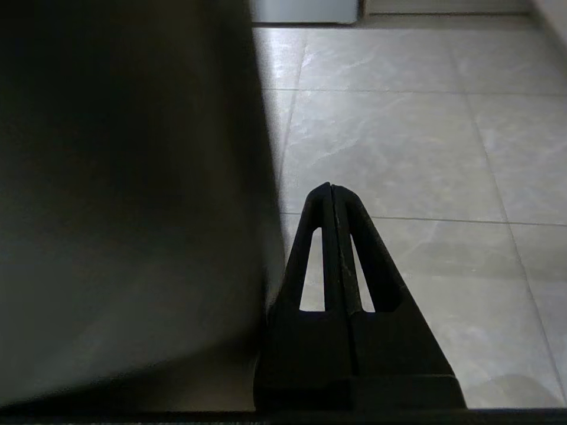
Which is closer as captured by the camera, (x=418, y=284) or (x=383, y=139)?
(x=418, y=284)

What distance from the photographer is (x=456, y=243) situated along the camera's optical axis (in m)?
0.923

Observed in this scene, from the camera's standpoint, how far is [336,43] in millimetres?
1578

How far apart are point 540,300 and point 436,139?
56.2 cm

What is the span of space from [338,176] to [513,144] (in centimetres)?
57.0

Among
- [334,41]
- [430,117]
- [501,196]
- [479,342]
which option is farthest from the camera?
[334,41]

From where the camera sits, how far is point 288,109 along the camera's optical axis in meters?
1.311

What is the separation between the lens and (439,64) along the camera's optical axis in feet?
4.732

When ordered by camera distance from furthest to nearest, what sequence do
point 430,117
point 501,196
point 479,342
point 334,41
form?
point 334,41 → point 430,117 → point 501,196 → point 479,342

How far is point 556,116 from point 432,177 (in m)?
0.536

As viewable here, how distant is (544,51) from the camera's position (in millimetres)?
1453

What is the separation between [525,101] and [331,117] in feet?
2.212

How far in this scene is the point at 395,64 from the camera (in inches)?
57.25

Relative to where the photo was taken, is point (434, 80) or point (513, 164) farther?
point (434, 80)

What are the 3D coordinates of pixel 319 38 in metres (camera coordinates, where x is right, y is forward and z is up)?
(0.154, 1.622, 0.743)

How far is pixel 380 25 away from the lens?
1.661 meters

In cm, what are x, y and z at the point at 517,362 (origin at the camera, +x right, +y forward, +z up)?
(46.4, 73.2, -29.9)

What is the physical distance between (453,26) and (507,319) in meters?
1.342

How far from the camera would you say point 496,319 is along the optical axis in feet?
2.602

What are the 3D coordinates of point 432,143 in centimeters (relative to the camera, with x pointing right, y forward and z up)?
(46.3, 116.3, 21.3)

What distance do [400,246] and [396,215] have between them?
3.87 inches

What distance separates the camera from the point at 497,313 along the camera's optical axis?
0.801m

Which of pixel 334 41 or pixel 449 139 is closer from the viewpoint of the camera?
pixel 449 139
